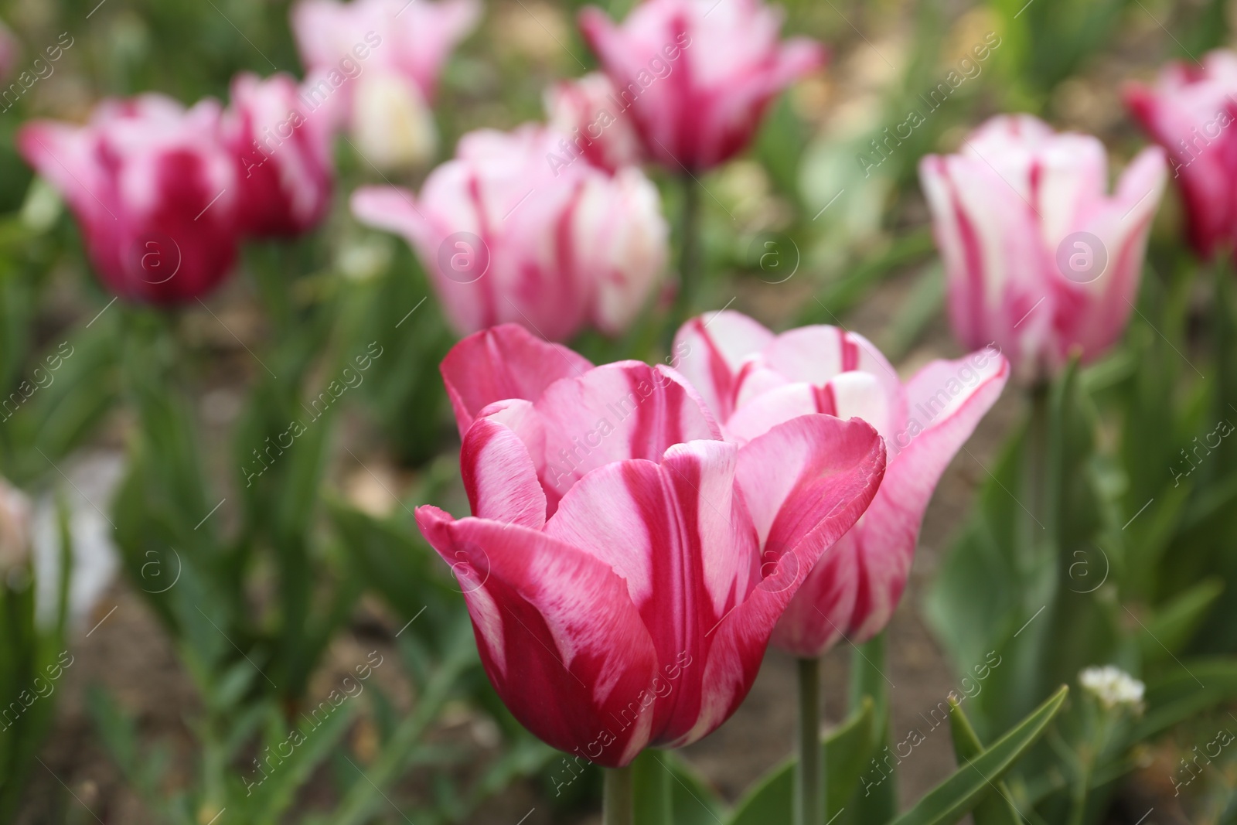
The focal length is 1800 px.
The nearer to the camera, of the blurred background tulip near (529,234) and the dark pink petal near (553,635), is the dark pink petal.
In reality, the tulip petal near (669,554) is 4cm wide.
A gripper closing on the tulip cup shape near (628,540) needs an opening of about 6cm.
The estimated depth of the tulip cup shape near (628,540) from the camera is 25cm.
